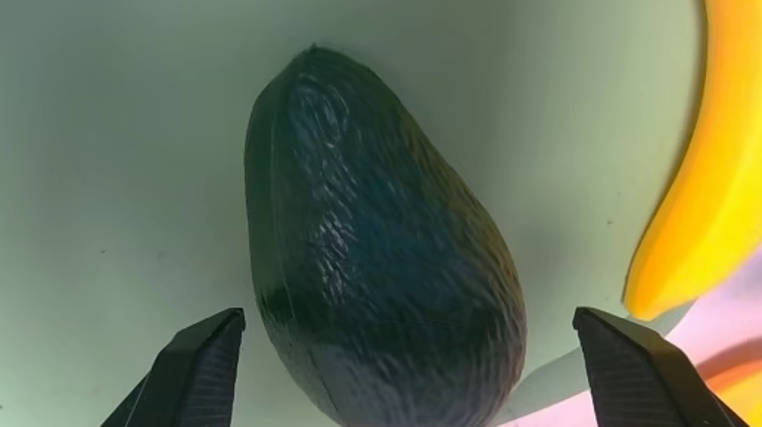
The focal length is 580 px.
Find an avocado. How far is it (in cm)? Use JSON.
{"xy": [370, 236], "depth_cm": 11.1}
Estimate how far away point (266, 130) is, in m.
0.119
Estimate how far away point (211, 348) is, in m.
0.109
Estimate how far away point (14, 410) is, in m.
0.148
